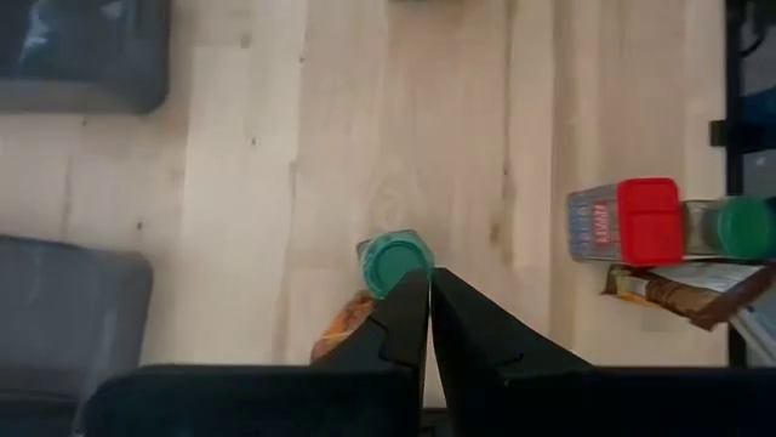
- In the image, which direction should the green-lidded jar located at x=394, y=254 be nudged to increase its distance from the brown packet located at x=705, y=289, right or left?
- Left
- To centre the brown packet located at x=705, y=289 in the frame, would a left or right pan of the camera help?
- Right
